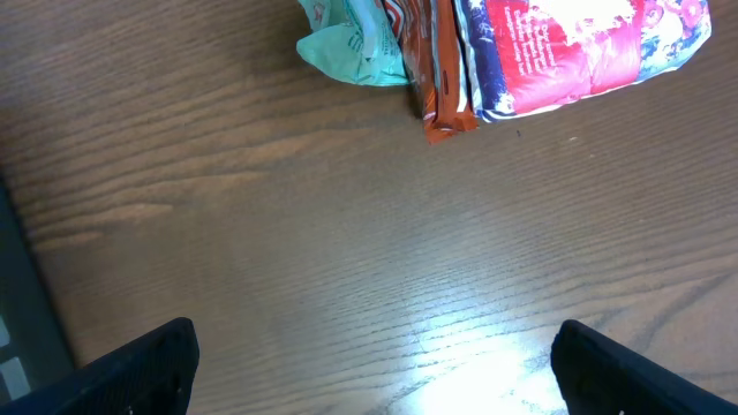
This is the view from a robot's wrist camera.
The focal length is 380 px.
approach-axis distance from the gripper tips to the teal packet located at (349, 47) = 0.17 metres
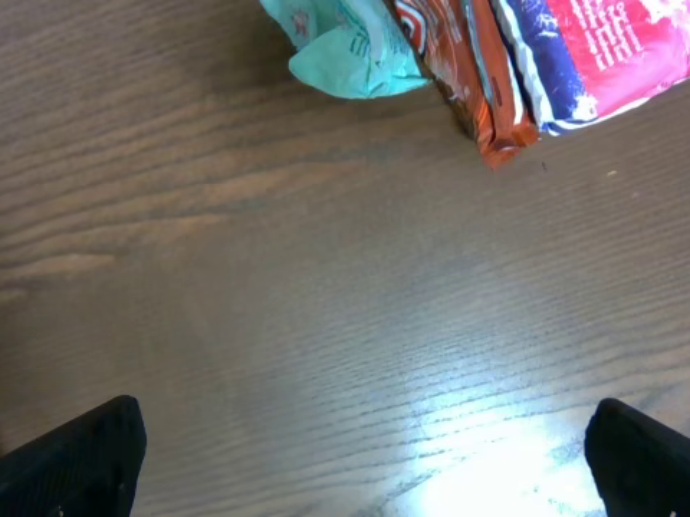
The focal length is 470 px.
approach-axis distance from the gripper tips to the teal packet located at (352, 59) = 0.17 metres
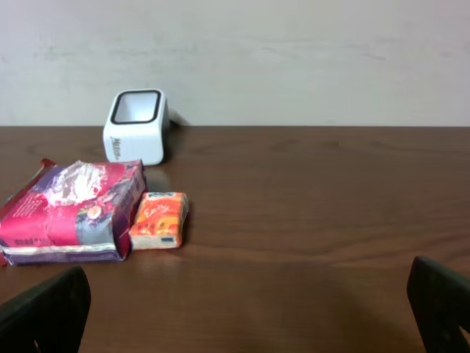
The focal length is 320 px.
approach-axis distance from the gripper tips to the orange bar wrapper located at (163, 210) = 0.22 metres
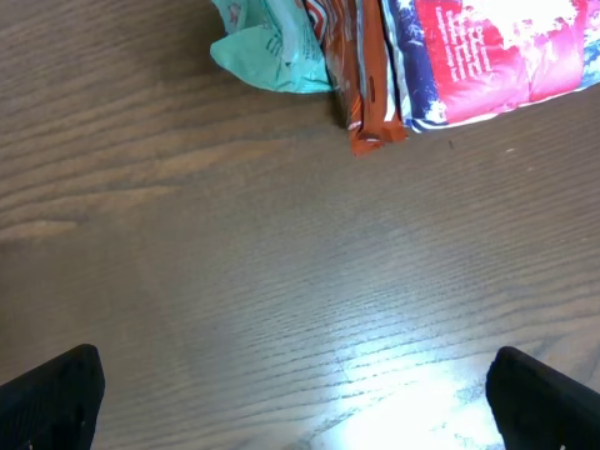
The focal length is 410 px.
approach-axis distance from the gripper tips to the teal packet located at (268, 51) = 0.17 metres
